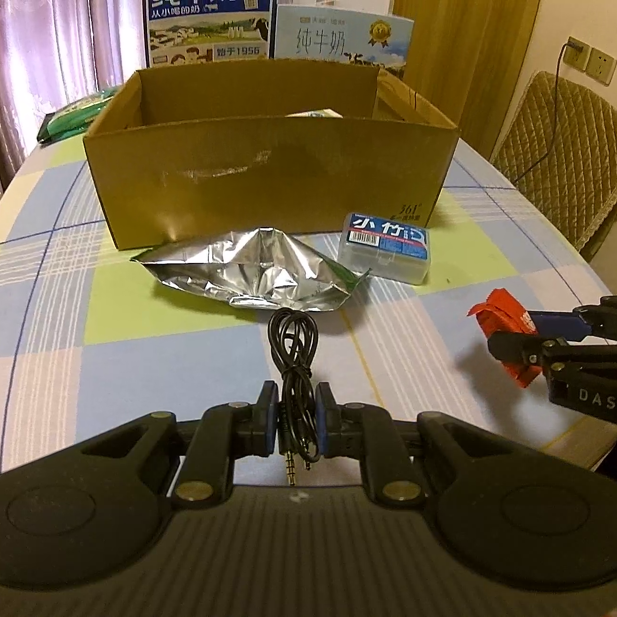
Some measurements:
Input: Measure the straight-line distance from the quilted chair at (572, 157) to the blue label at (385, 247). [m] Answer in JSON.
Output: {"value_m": 0.807}
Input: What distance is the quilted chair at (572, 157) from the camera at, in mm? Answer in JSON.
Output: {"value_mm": 669}
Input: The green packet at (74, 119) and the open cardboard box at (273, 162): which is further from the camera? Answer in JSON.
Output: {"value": "green packet"}
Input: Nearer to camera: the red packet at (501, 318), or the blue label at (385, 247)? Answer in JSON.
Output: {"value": "red packet"}
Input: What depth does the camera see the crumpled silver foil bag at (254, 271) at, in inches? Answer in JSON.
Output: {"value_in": 10.8}
